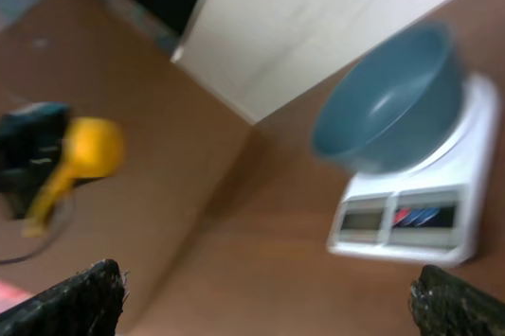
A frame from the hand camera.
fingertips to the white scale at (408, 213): 22.8 centimeters
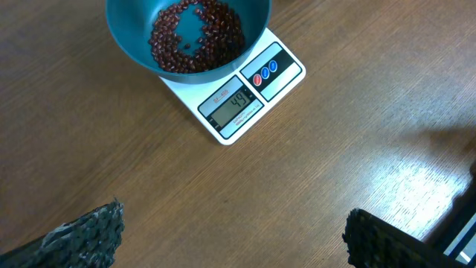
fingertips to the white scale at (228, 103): 22.8 centimeters
